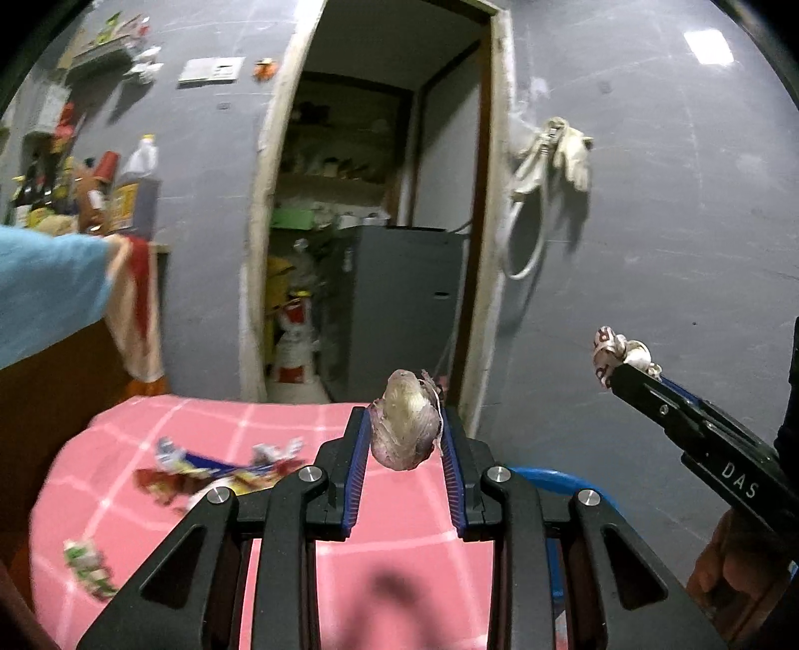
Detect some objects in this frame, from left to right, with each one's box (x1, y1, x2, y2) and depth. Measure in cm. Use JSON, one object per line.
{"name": "crumpled plastic wrapper", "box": [133, 438, 305, 512], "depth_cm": 20.3}
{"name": "gray refrigerator", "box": [316, 226, 467, 402], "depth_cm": 122.0}
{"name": "crumpled plastic wrapper", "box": [369, 370, 443, 470], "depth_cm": 11.3}
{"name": "white hose", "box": [499, 134, 559, 280], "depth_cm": 86.0}
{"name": "white rubber glove", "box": [512, 131, 549, 201], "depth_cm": 75.2}
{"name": "white rubber glove", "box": [553, 124, 592, 192], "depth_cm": 63.1}

